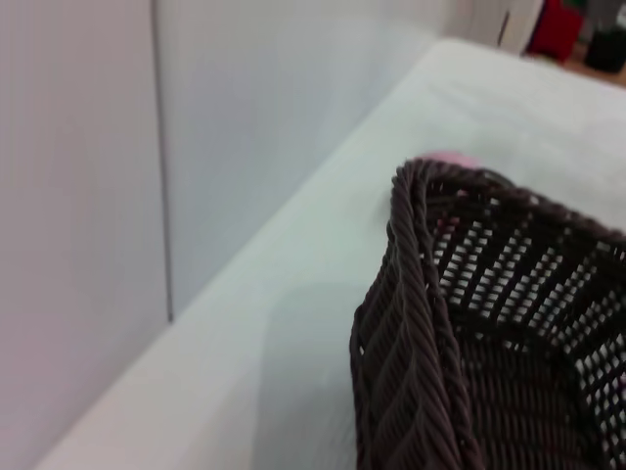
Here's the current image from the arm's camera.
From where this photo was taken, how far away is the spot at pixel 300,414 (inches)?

Around 13.2 inches.

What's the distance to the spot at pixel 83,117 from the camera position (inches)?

Around 9.4 inches.

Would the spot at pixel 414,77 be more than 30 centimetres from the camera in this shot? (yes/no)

Yes.

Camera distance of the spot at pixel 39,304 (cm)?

Around 25.6 centimetres.

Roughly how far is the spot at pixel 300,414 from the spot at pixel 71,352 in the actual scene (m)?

Around 0.127 metres.

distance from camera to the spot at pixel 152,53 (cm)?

Around 26.2 centimetres.

